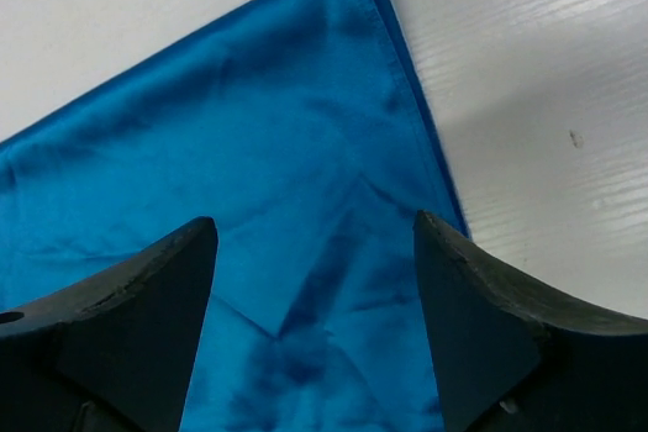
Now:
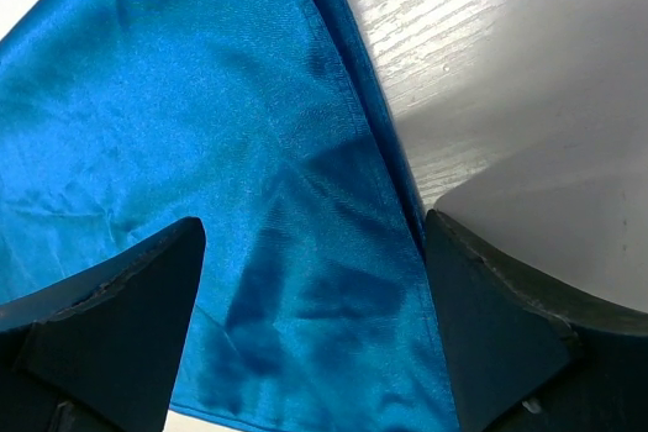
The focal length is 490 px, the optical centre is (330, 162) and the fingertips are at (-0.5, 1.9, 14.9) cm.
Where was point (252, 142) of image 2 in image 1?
[327, 167]
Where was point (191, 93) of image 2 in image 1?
[274, 132]
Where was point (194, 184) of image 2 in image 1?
[262, 208]
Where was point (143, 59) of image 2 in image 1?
[232, 108]
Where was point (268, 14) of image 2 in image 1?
[358, 71]
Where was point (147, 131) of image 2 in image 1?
[220, 167]
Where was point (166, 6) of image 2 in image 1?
[267, 67]
